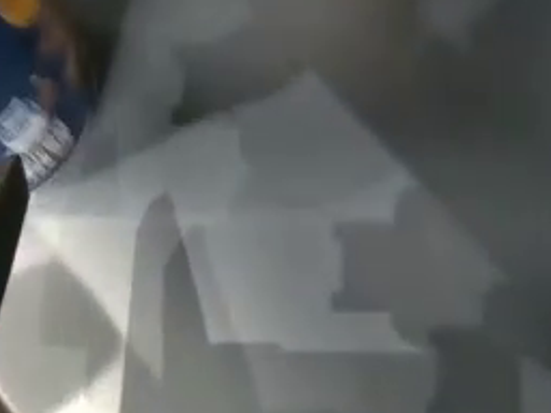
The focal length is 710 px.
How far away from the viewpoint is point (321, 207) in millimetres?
203

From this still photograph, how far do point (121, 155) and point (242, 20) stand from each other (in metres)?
0.06

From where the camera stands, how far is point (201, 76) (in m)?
0.21

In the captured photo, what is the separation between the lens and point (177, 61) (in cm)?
21.1

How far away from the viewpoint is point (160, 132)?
20.4 centimetres

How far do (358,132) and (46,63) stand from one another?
9.6 centimetres

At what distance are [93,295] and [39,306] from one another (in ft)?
0.05

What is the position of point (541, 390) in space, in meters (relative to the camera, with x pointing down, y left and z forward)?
(0.050, -0.072, 0.195)

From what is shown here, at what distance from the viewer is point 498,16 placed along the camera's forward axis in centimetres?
22.2

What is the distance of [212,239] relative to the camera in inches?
7.79

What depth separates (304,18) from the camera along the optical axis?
0.22 meters

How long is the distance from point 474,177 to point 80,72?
11.5cm

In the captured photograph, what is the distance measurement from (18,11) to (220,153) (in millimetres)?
88

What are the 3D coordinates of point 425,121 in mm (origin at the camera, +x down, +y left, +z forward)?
(-25, -44, 212)

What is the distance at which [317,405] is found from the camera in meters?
0.19

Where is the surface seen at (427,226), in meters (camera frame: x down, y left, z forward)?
(0.006, -0.043, 0.204)

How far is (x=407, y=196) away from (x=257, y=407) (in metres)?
0.07

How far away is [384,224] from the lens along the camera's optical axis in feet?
0.67
